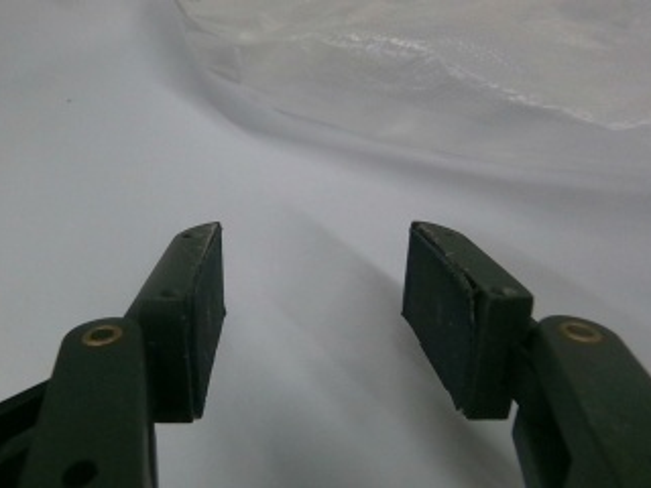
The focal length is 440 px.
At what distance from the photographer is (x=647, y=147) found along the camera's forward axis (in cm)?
12.8

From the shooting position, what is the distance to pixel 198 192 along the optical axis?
158 millimetres

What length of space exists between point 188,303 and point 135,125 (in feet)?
0.462

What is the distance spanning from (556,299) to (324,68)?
0.111 meters

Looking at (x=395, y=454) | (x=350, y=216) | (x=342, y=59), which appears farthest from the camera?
(x=342, y=59)

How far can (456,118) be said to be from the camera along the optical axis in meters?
0.145

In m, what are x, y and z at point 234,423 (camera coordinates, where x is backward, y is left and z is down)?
(-0.119, 0.025, 0.049)

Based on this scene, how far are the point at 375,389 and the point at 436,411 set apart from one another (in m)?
0.016

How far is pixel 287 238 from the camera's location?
5.54 inches

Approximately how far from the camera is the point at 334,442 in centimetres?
11.2

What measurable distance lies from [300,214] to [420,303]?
0.204ft

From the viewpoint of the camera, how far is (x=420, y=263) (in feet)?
0.300

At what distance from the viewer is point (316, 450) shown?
0.112 meters

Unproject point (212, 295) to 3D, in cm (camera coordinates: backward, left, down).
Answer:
(-8.8, 2.3, 1.0)

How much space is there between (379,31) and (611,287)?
118 millimetres

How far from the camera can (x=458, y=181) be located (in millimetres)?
137

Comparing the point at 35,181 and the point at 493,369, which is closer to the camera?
the point at 493,369

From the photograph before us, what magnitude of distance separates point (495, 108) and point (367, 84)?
44mm

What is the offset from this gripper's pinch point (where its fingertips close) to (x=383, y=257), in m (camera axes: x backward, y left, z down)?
(-0.018, -0.017, -0.003)

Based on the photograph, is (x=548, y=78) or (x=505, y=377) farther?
(x=548, y=78)

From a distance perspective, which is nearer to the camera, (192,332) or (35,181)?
(192,332)

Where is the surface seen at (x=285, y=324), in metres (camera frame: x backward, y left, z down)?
(-0.129, 0.012, 0.023)

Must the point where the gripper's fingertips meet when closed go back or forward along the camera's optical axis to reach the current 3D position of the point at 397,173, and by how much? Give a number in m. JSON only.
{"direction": "forward", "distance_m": 0.030}

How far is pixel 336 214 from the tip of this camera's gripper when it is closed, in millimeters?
32

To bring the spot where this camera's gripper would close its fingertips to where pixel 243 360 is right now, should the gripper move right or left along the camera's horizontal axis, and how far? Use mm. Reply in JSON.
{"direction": "left", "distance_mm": 24}

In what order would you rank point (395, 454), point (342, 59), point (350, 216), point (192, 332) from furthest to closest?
point (342, 59)
point (350, 216)
point (395, 454)
point (192, 332)

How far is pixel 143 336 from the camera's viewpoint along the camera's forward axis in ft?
0.217
